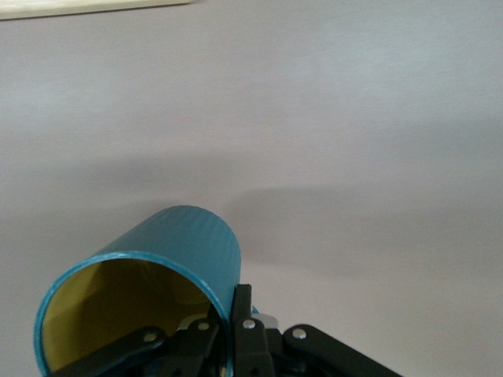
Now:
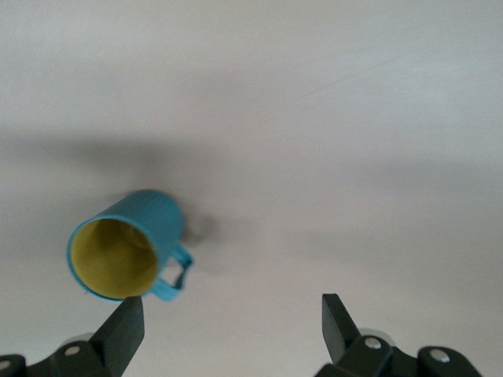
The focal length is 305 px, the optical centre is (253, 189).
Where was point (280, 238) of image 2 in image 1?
hidden
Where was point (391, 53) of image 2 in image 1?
[221, 67]
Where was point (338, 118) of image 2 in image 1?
[183, 149]
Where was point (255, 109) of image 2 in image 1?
[91, 157]
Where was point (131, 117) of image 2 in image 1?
out of view
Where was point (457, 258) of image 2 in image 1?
[363, 280]
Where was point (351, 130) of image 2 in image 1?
[201, 160]
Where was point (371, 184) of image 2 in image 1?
[240, 214]
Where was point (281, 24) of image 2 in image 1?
[93, 61]
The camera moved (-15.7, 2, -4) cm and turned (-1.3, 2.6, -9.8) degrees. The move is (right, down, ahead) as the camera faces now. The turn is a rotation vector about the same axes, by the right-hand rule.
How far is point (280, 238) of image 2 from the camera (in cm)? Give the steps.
Match in image 1: hidden, so can't triangulate
Depth ≈ 34.9 cm
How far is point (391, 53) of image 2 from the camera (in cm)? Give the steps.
Match in image 1: (221, 67)
Lens distortion: small
Without the rotation = (221, 67) rotated by (1.3, -2.6, 9.8) degrees = (229, 53)
Shift in x = 229 − 391 = -162 px
Pixels from centre = 229 − 253 = -24 px
Depth = (focal length × move right − pixels from centre × move ahead) / shift = (305 × (-15.7) − (-24) × (-4)) / (-162) = (-4788.5 − 96) / (-162) = -4884.5 / (-162) = 30.2 cm
